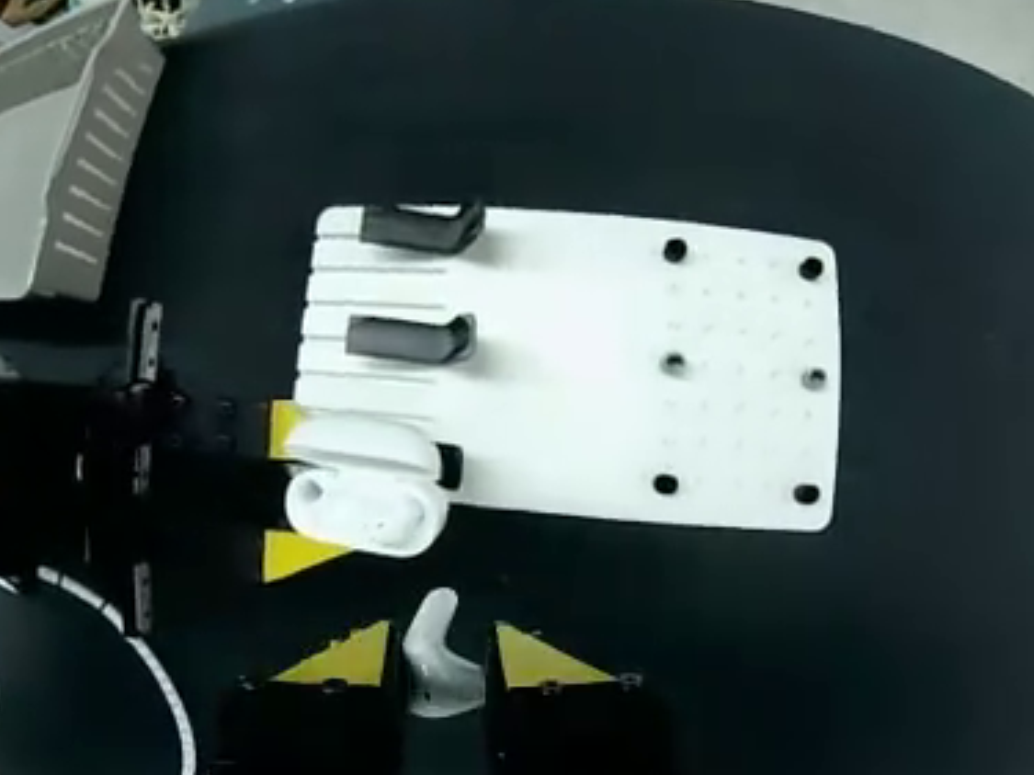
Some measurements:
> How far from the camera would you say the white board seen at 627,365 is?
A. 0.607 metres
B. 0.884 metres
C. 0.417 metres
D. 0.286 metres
D
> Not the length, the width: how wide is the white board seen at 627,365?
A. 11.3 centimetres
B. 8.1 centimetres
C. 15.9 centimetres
C
